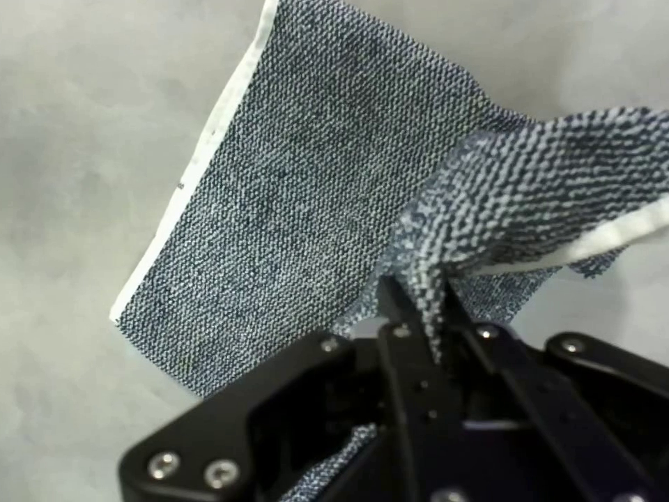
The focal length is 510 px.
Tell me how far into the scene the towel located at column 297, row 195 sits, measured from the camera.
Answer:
Roughly 314 mm.
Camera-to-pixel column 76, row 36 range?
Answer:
It's about 326 mm away.
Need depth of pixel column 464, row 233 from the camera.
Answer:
The depth is 165 mm.
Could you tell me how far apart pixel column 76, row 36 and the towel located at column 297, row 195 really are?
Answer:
Somewhere around 176 mm.
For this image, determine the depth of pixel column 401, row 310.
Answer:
That's 143 mm.
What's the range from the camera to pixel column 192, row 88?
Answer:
The camera is 318 mm from pixel column 192, row 88.
